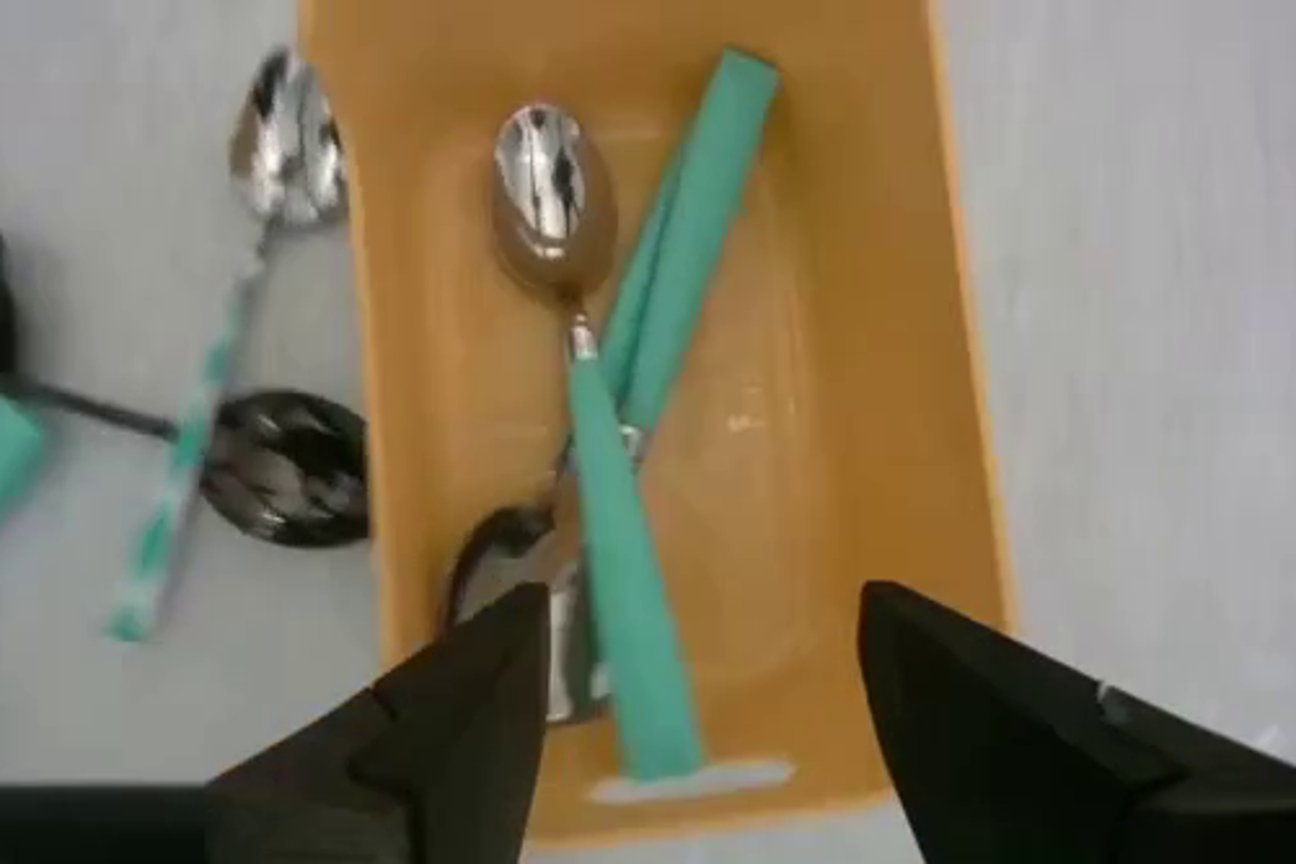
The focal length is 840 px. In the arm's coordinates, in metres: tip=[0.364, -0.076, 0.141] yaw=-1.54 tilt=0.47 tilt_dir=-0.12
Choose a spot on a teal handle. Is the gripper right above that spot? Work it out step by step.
Teal handle: pixel (655, 715)
Going straight down, the gripper lands at: (634, 588)
Offset right in the image ≈ 0.004 m
Offset up in the image ≈ -0.028 m
Image right, in the arm's axes = (cos(yaw), sin(yaw)) = (cos(-1.54), sin(-1.54)) = (0.031, -1.000)
Image up, in the arm's axes = (-sin(yaw), cos(yaw)) = (1.000, 0.031)
Move = offset right × image right + offset up × image up = 0.004 × (0.031, -1.000) + (-0.028) × (1.000, 0.031) = (-0.028, -0.005) m
New position = tip + move = (0.364, -0.076) + (-0.028, -0.005) = (0.336, -0.081) m
Length of the move = √((-0.028)² + (-0.005)²) = 0.028 m
Lined up (within 0.02 m)? 0.028 ≥ 0.02, so no
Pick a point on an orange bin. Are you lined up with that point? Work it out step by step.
Orange bin: pixel (816, 477)
Going straight down, the gripper lands at: (634, 588)
Offset right in the image ≈ 0.059 m
Offset up in the image ≈ 0.032 m
Image right, in the arm's axes = (cos(yaw), sin(yaw)) = (cos(-1.54), sin(-1.54)) = (0.031, -1.000)
Image up, in the arm's axes = (-sin(yaw), cos(yaw)) = (1.000, 0.031)
Move = offset right × image right + offset up × image up = 0.059 × (0.031, -1.000) + 0.032 × (1.000, 0.031) = (0.034, -0.058) m
New position = tip + move = (0.364, -0.076) + (0.034, -0.058) = (0.398, -0.134) m
Length of the move = √(0.034² + (-0.058)²) = 0.067 m
Lined up (within 0.02 m)? 0.067 ≥ 0.02, so no
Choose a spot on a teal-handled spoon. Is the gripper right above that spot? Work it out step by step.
Teal-handled spoon: pixel (288, 146)
Going straight down, the gripper lands at: (634, 588)
Offset right in the image ≈ -0.096 m
Offset up in the image ≈ 0.124 m
Image right, in the arm's axes = (cos(yaw), sin(yaw)) = (cos(-1.54), sin(-1.54)) = (0.031, -1.000)
Image up, in the arm's axes = (-sin(yaw), cos(yaw)) = (1.000, 0.031)
Move = offset right × image right + offset up × image up = -0.096 × (0.031, -1.000) + 0.124 × (1.000, 0.031) = (0.121, 0.100) m
New position = tip + move = (0.364, -0.076) + (0.121, 0.100) = (0.485, 0.024) m
Length of the move = √(0.121² + 0.100²) = 0.157 m
Lined up (within 0.02 m)? 0.157 ≥ 0.02, so no
